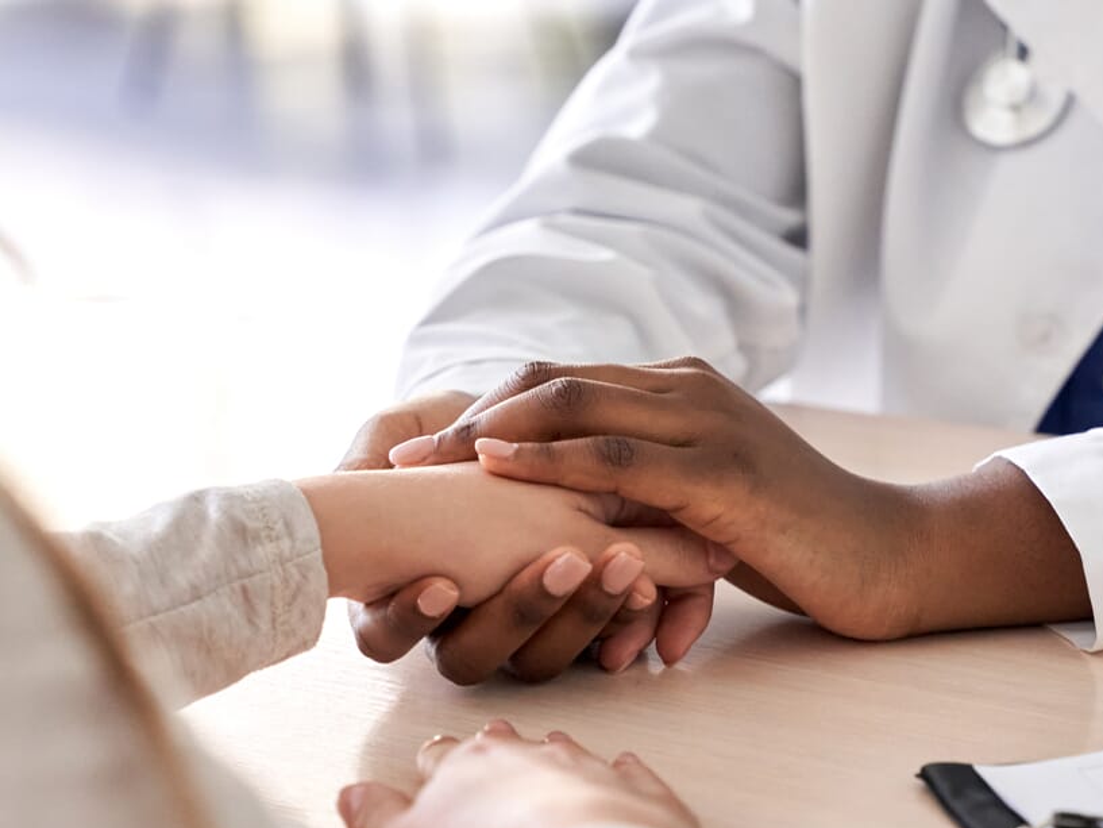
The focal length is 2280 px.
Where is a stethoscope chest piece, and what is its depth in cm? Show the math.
Location: (1010, 103)
Endpoints: (963, 101), (1068, 103)
Apparent size = √((1068 − 963)² + (103 − 101)²) = 105 px
Actual size ≈ 4.5 cm
Distance = focal length × actual size ÷ apparent size = 2280 × 4.5 ÷ 105 = 97.7 cm
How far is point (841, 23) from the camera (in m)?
0.983
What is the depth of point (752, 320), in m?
0.989
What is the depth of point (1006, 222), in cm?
98.1
